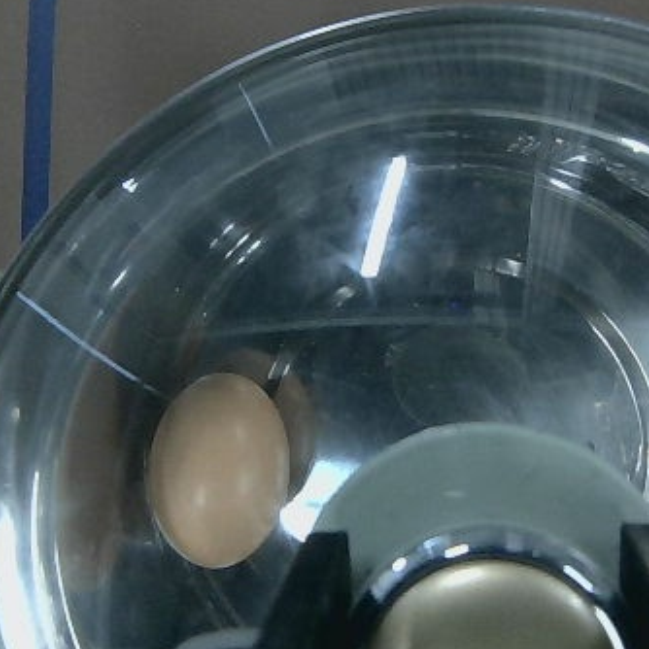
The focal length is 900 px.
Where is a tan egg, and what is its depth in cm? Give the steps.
Position in the image: (220, 440)
Edges: (218, 374), (218, 566)
Apparent span = 566 - 374 = 192 px
Real span ≈ 5.7 cm
Depth = focal length · real span / apparent span = 900 · 5.7 / 192 = 26.7 cm
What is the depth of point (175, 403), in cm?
26.6
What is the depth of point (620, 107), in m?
0.225
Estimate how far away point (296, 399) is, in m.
0.295
